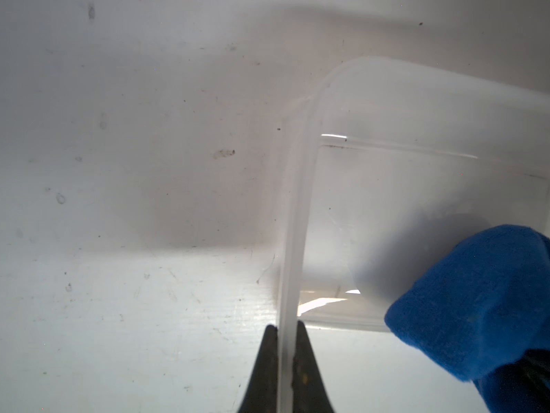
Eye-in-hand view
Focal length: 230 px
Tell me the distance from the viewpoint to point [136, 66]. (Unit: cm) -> The depth is 12.5 cm.
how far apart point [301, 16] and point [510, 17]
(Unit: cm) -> 12.6 cm or so.
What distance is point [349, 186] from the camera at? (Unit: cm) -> I'd say 13.7 cm.
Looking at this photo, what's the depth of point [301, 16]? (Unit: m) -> It's roughly 0.126 m from the lens.
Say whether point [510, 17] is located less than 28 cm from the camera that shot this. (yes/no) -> yes
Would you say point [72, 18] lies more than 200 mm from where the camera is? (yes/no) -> no
